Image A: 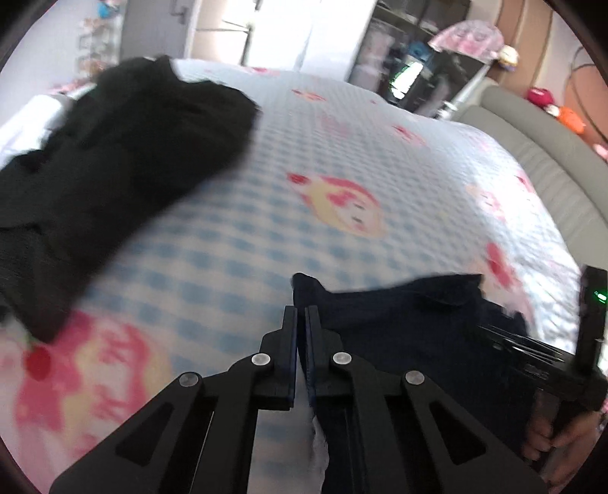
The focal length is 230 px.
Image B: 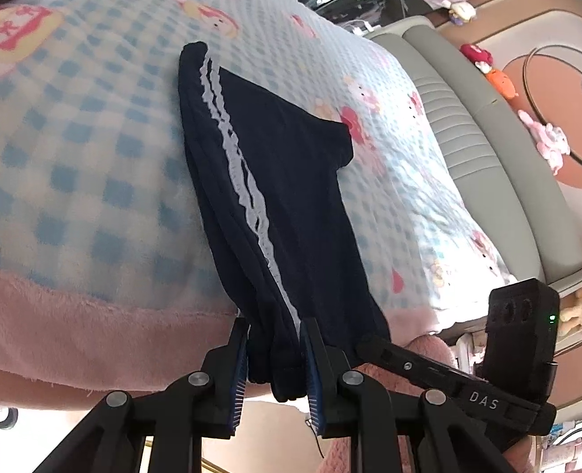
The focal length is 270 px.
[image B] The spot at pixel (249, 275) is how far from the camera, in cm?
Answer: 12.0 cm.
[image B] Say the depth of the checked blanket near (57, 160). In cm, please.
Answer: 9.2 cm.
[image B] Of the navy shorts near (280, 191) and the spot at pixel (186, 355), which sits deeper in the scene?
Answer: The navy shorts near (280, 191).
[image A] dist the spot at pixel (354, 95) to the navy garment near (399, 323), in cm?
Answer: 97.6 cm.
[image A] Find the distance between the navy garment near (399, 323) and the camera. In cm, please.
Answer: 15.7 cm.
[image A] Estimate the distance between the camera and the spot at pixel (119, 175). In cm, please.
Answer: 12.3 cm.
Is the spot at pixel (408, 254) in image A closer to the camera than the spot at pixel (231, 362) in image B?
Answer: No.
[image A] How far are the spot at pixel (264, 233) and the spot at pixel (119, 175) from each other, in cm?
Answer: 13.7 cm.
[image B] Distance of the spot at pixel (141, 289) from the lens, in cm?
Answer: 10.9 cm.
